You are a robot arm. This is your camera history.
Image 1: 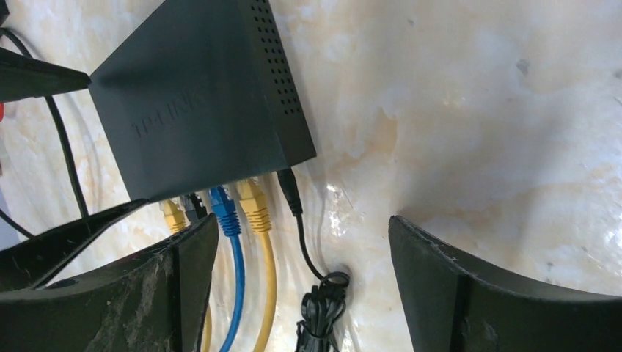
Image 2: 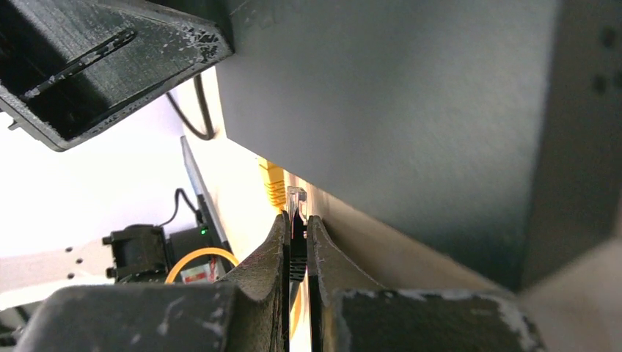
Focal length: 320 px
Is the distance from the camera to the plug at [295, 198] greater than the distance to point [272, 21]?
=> yes
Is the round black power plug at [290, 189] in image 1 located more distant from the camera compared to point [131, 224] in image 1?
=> no
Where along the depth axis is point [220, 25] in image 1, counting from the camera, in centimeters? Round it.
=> 14 centimetres
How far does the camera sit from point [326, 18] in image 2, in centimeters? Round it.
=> 6 centimetres
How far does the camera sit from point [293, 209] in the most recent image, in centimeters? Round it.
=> 14 centimetres
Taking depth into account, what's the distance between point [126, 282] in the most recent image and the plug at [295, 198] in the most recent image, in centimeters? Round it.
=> 38 centimetres
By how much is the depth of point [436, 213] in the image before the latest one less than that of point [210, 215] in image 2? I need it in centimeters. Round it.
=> 37 centimetres
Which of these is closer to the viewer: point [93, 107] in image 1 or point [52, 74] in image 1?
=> point [52, 74] in image 1
